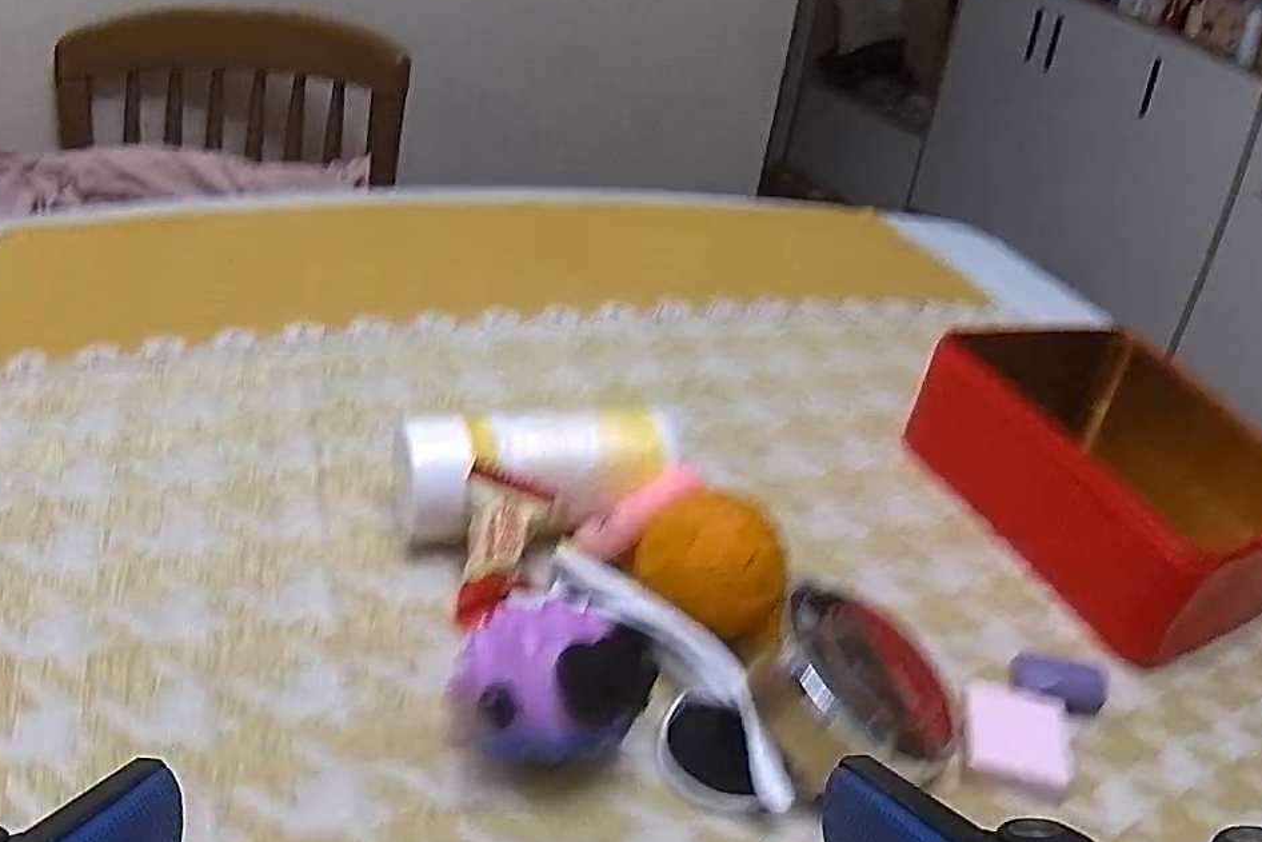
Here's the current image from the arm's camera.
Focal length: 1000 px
The pink square, compared to the orange ball, appears on the right side in the image.
Compared with the pink square, the purple toy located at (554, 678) sits to the left in the photo.
Considering only the image's vertical axis, the way the purple toy lies from the orange ball is down.
The vertical direction in the picture that takes the orange ball to the pink square is down.
